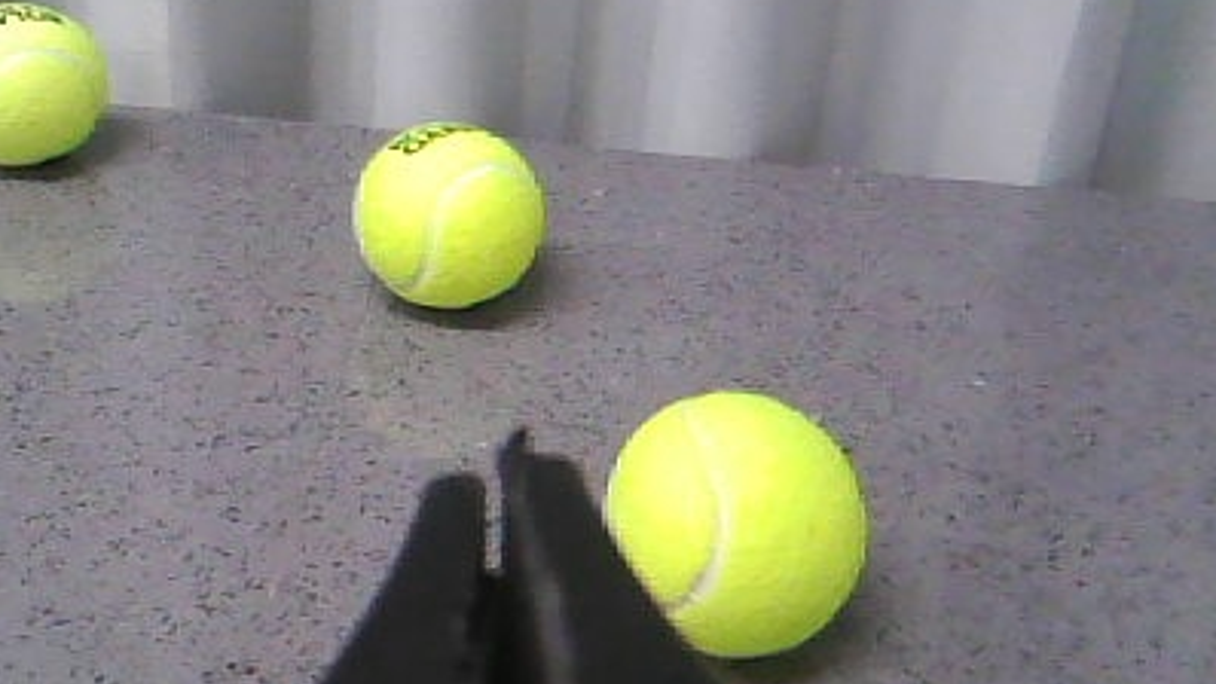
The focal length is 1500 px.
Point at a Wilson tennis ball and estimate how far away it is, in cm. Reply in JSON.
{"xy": [734, 508], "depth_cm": 36.8}
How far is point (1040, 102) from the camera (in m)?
0.674
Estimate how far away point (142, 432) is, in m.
0.471
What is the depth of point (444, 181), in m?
0.515
